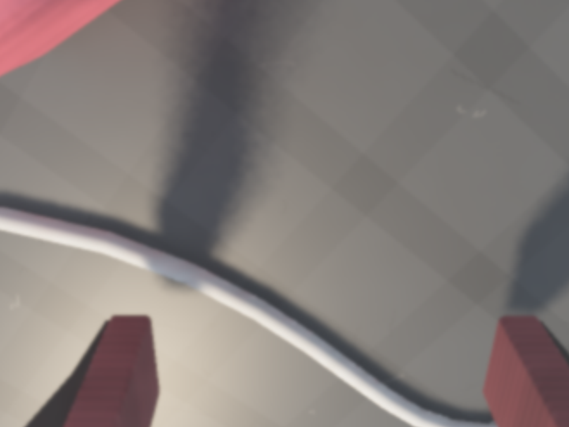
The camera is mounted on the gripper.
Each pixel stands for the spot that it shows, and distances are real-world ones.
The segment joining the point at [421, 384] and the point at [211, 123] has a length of eight centimetres.
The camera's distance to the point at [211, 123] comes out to thirteen centimetres.
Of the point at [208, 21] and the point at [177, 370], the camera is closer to the point at [208, 21].
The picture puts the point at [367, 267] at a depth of fourteen centimetres.
